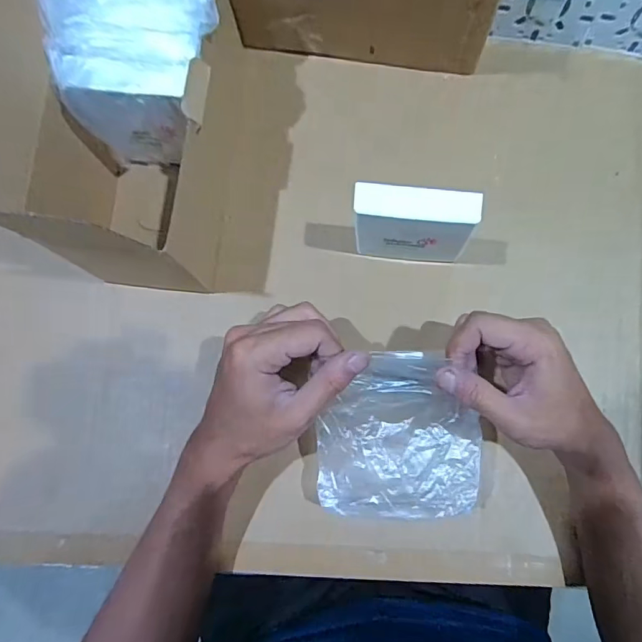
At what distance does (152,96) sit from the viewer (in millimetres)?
346

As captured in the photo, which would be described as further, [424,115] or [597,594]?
[424,115]

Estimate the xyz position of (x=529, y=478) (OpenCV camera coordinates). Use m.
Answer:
(0.175, 0.133, 0.354)

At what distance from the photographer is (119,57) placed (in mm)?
336

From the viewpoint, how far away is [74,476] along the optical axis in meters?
0.392

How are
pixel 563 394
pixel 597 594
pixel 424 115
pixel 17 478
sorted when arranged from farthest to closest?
pixel 424 115
pixel 17 478
pixel 597 594
pixel 563 394

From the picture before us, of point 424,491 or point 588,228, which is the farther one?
point 588,228

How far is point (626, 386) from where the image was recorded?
36.7 centimetres

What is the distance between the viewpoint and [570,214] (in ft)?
1.304

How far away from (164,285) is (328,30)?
0.807 ft

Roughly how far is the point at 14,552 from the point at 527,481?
0.420 m

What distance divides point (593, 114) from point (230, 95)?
0.315 m

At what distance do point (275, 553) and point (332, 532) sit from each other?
0.159 feet

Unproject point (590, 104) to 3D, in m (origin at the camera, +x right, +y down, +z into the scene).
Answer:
(0.239, -0.187, 0.413)

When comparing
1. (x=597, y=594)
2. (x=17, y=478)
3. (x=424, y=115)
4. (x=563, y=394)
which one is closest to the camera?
(x=563, y=394)

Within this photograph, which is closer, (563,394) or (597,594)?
(563,394)

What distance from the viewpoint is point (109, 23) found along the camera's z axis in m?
0.340

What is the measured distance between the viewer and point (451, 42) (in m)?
0.393

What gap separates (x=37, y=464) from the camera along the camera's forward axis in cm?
38.8

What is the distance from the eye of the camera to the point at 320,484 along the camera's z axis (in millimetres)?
336

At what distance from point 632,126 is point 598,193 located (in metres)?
0.071

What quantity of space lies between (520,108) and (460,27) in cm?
8.8

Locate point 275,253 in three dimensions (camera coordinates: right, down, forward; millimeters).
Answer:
(-35, -53, 411)
